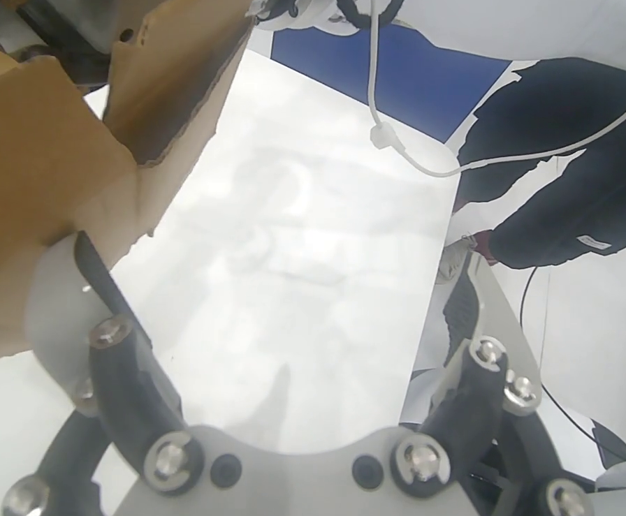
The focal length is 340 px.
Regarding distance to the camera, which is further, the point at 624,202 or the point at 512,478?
the point at 624,202

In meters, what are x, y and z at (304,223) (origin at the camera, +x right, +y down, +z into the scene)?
(-0.011, -0.042, 0.408)

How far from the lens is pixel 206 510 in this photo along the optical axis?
2.11 inches

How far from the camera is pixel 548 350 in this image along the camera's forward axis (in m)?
1.257

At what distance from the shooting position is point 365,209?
1.435 feet

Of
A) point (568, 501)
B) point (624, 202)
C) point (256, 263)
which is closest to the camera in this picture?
point (568, 501)

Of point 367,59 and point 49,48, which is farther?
point 367,59

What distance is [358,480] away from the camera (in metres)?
0.059

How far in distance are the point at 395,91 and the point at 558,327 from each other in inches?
47.64

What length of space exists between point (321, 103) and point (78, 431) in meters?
0.504

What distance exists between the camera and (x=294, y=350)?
0.349 metres

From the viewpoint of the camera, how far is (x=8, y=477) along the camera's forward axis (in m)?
0.253

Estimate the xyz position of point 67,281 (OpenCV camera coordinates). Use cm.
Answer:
(-6.2, 0.6, 8.1)

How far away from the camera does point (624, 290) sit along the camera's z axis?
1454mm

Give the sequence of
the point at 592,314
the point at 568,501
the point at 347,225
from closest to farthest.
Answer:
1. the point at 568,501
2. the point at 347,225
3. the point at 592,314

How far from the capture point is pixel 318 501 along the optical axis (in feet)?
0.180

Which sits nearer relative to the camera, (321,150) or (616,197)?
(321,150)

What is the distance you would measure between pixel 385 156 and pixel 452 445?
1.508ft

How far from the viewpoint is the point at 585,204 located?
676 millimetres

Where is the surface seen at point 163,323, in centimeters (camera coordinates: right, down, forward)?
(-14.8, 6.5, 32.8)

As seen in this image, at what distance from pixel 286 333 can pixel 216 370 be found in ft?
0.253

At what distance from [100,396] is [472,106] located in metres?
0.668

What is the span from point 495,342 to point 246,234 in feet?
1.059
